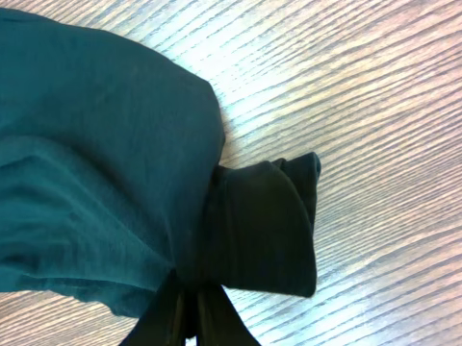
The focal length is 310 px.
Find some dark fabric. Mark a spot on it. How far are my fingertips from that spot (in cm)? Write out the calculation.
Where the fingertips would meet: pixel (189, 286), depth: about 9.5 cm
Dark fabric: pixel (61, 192), depth: about 26.1 cm
Ahead = object depth - fingertip depth = 26.1 - 9.5 = 16.6 cm
Right of the fingertips: about -10.7 cm
Down from the fingertips: about -1.7 cm
Distance = sqrt(ahead^2 + right^2 + down^2) = sqrt(16.6^2 + (-10.7)^2 + (-1.7)^2) = 19.8 cm
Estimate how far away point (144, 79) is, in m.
0.244
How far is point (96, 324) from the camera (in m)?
0.291
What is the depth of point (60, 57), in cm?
25.3
